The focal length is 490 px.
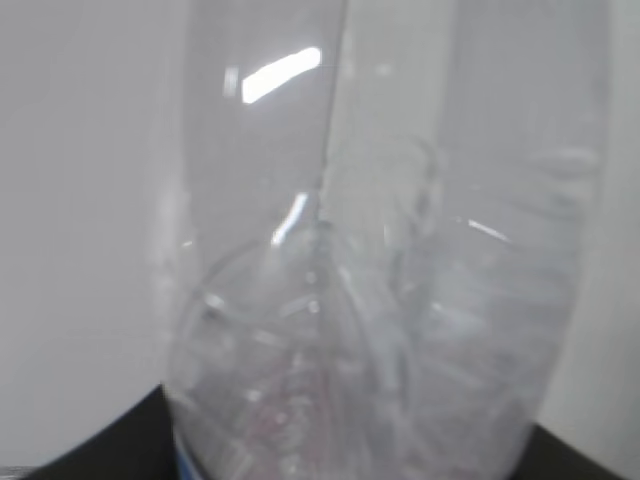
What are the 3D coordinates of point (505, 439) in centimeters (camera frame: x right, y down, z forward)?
(2.9, 3.3, 7.7)

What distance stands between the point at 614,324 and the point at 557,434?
0.08 meters

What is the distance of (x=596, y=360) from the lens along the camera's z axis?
242mm

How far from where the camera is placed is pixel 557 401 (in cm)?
27.2

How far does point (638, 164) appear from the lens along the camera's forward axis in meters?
0.21

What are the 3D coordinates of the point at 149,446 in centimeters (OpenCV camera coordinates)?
(-2.5, 3.2, 7.2)

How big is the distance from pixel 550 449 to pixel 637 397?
0.596 ft

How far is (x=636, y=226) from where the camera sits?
0.717 feet

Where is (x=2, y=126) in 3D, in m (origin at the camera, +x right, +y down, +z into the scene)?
(-0.171, -0.052, 0.268)

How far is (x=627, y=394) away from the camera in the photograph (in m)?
0.22

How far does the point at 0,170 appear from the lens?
26.6 centimetres

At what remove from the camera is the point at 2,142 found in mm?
267

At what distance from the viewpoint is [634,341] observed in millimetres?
219

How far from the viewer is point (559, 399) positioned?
0.890 feet

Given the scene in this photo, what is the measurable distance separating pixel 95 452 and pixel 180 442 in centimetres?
1.2
